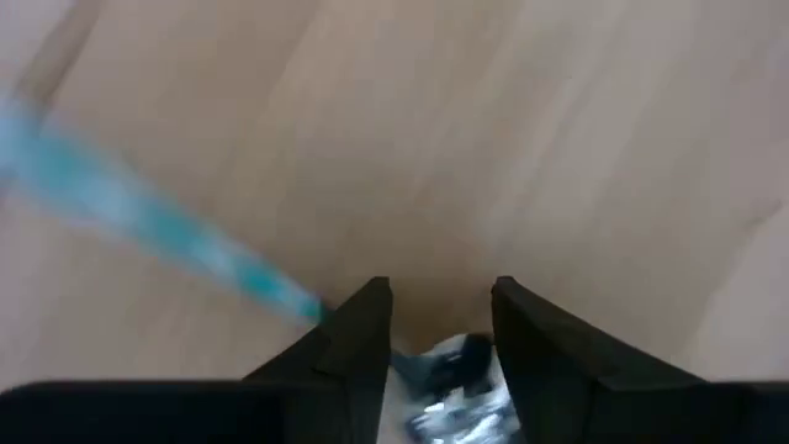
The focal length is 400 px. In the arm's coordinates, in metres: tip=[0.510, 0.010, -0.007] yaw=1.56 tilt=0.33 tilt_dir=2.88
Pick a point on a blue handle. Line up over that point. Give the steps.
Blue handle: pixel (248, 278)
Where the gripper would land: (435, 292)
Offset right in the image ≈ -0.049 m
Offset up in the image ≈ 0.004 m
Image right, in the arm's axes = (cos(yaw), sin(yaw)) = (cos(1.56), sin(1.56)) = (0.011, 1.000)
Image up, in the arm's axes = (-sin(yaw), cos(yaw)) = (-1.000, 0.011)
Move = offset right × image right + offset up × image up = -0.049 × (0.011, 1.000) + 0.004 × (-1.000, 0.011) = (-0.005, -0.049) m
Target = tip + move = (0.510, 0.010) + (-0.005, -0.049) = (0.505, -0.039) m
Distance to move = √((-0.005)² + (-0.049)²) = 0.049 m
Already lined up (within 0.02 m)? 0.049 ≥ 0.02, so no
